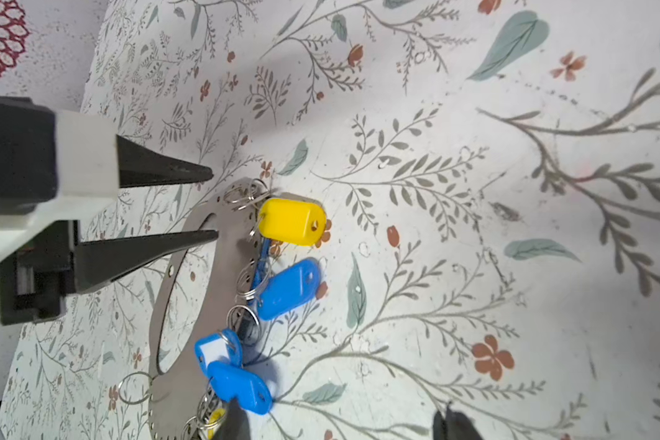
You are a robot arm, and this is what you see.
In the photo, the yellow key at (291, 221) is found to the left of the gripper.
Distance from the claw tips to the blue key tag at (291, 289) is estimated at 12.5 cm.
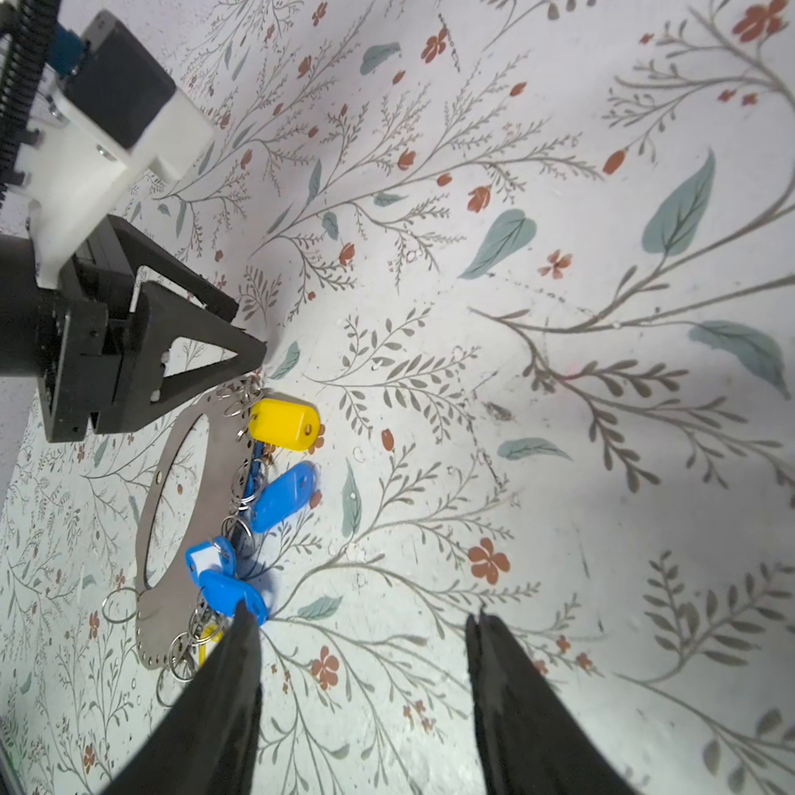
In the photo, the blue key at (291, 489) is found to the left of the gripper.
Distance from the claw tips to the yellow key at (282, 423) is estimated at 14.7 cm.
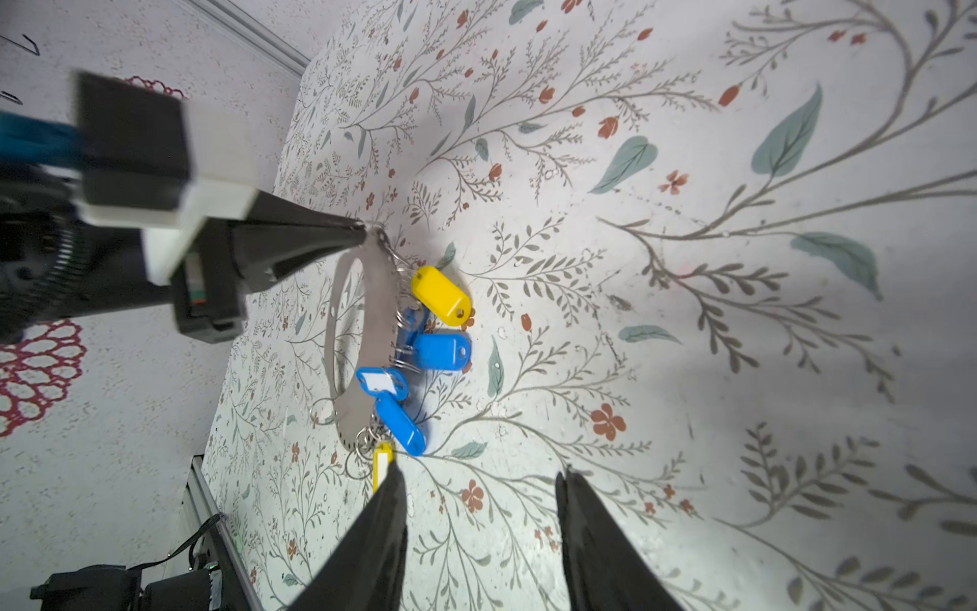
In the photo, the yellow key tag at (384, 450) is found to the left of the gripper.
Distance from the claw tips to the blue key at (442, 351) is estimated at 12.4 cm.
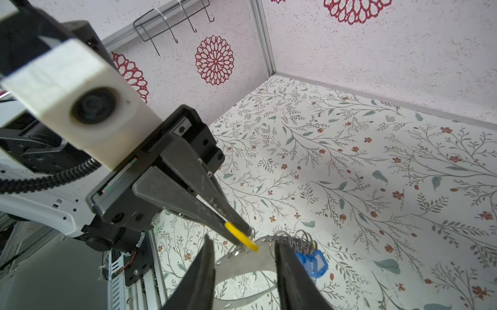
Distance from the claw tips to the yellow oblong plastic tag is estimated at 1.7 cm.
